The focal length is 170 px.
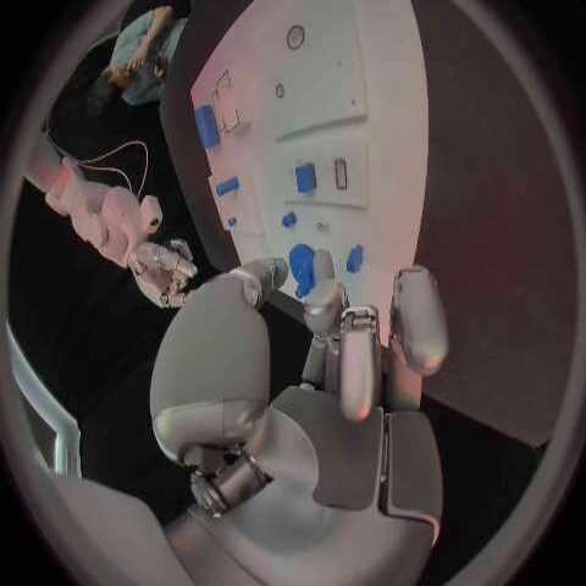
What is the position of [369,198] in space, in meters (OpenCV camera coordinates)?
(0.072, -0.072, 0.140)

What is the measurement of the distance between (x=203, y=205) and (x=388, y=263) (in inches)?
17.85

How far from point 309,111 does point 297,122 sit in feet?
0.06

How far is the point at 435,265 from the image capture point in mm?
126

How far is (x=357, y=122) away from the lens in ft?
0.36

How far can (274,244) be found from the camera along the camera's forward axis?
0.909ft

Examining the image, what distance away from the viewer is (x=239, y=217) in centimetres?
29.5

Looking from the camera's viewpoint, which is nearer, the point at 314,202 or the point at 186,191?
the point at 314,202

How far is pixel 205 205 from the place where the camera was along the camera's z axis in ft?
1.26

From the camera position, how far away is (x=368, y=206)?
146mm

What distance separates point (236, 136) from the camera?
20.0 centimetres

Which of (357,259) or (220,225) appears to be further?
(220,225)

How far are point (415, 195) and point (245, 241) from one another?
0.30m

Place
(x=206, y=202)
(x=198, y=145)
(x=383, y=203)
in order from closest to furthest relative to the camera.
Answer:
1. (x=383, y=203)
2. (x=198, y=145)
3. (x=206, y=202)

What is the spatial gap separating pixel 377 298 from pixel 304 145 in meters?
0.17

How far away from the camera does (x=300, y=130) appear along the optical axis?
140mm

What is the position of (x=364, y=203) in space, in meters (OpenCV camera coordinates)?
(0.067, -0.068, 0.142)

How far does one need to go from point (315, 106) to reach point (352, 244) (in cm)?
12.4

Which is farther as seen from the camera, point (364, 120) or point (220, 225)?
point (220, 225)

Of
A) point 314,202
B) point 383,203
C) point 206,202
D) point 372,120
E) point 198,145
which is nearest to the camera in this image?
point 372,120

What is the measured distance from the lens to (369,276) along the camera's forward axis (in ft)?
0.61

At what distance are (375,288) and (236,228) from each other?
278 mm

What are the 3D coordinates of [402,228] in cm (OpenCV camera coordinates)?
(10.3, -4.8, 13.3)
